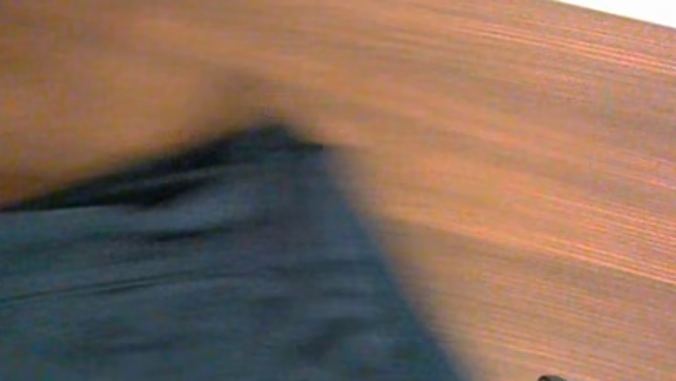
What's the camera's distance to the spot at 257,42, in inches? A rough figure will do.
~12 in
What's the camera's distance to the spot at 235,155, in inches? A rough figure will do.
~11 in
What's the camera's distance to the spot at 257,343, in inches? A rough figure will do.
~10 in
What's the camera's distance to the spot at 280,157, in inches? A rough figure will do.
~11 in
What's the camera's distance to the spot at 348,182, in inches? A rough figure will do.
~11 in
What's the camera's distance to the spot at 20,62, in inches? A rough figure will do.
~11 in
